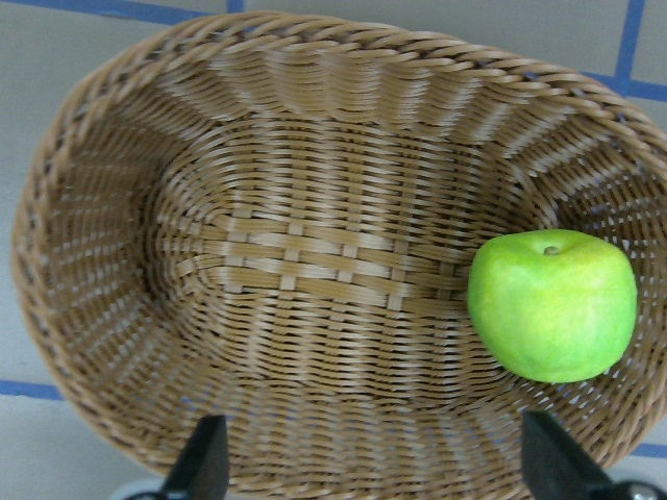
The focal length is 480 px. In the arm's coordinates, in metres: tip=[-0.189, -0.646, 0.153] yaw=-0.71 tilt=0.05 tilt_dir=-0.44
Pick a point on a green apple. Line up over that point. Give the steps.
Green apple: at (552, 292)
Where the gripper would land: (343, 319)
Error right in the picture ≈ 0.100 m
Error up in the picture ≈ 0.026 m
Picture right, in the arm's axes = (cos(yaw), sin(yaw)) = (cos(-0.71), sin(-0.71)) = (0.758, -0.652)
Picture up, in the arm's axes = (-sin(yaw), cos(yaw)) = (0.652, 0.758)
Move = error right * picture right + error up * picture up = 0.100 * (0.758, -0.652) + 0.026 * (0.652, 0.758) = (0.093, -0.045) m
New position = tip + move = (-0.189, -0.646) + (0.093, -0.045) = (-0.096, -0.691) m
Length of the move = sqrt(0.093^2 + (-0.045)^2) = 0.103 m
Lined up to begin with (within 0.02 m)? 0.103 >= 0.02, so no
